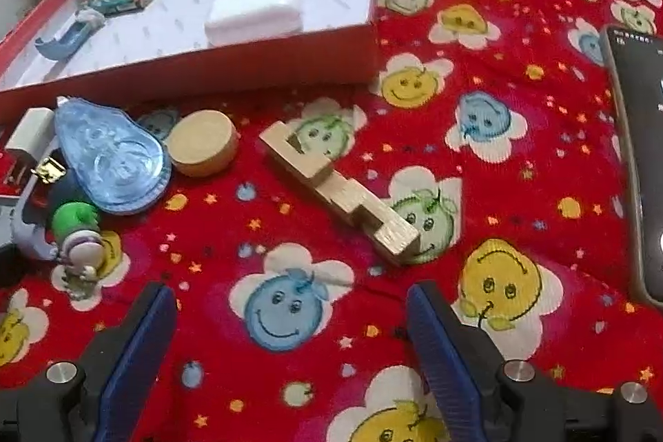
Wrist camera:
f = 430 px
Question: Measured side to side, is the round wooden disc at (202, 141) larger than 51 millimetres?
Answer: no

